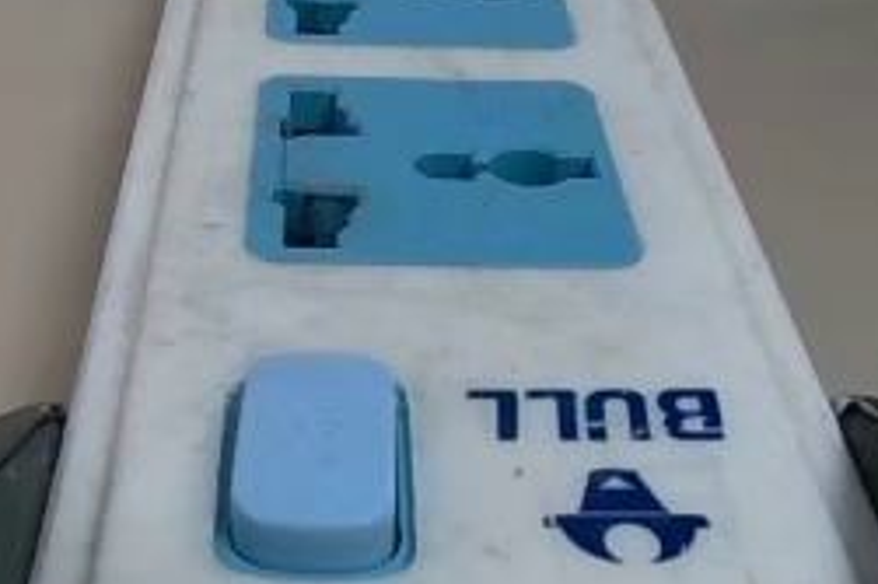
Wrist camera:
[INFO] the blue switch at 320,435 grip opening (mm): 11
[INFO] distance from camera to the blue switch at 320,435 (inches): 4
